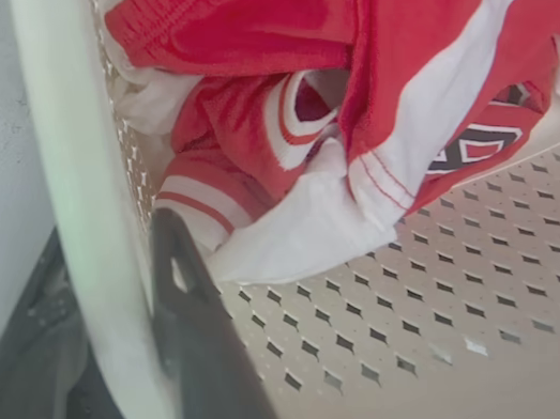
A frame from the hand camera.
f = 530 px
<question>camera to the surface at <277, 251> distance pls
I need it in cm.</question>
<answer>Looks like 21.8 cm.</answer>
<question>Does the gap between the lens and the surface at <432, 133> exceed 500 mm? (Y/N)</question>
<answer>N</answer>
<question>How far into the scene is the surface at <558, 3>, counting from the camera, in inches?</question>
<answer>9.2 in, roughly.</answer>
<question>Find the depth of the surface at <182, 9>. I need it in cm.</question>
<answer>It's 17.2 cm away.</answer>
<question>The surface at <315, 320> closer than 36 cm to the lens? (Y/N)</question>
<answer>Y</answer>
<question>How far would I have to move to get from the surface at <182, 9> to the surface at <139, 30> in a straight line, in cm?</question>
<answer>1.6 cm or so.</answer>
